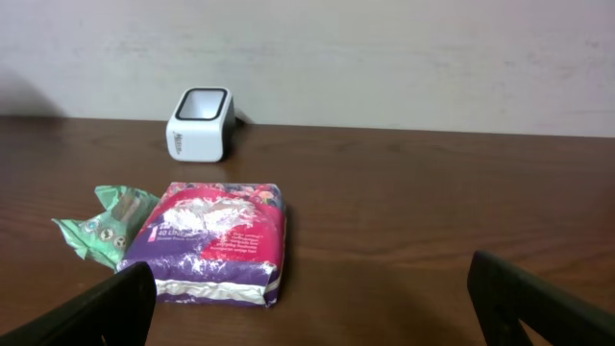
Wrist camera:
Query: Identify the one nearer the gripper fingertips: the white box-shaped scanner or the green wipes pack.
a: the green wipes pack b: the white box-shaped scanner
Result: a
